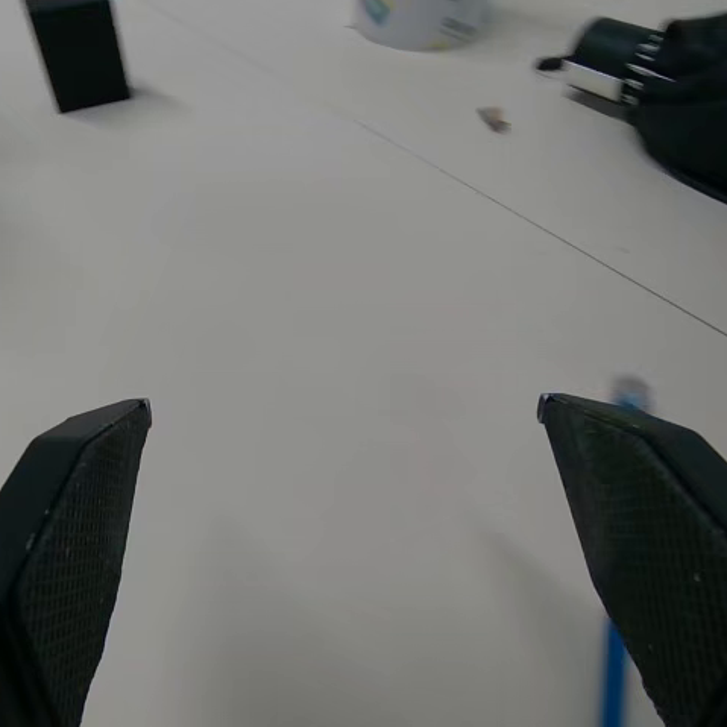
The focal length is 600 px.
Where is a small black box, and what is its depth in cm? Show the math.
Position in the image: (75, 29)
Edges: (42, 57), (118, 39)
Size in the image = sqrt((118 - 42)**2 + (57 - 39)**2) = 78 px
True size ~ 3.9 cm
Depth = focal length * true size / size in the image = 600 * 3.9 / 78 = 30.0 cm
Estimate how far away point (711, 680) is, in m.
0.062
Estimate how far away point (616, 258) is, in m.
0.261
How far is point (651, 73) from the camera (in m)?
0.296
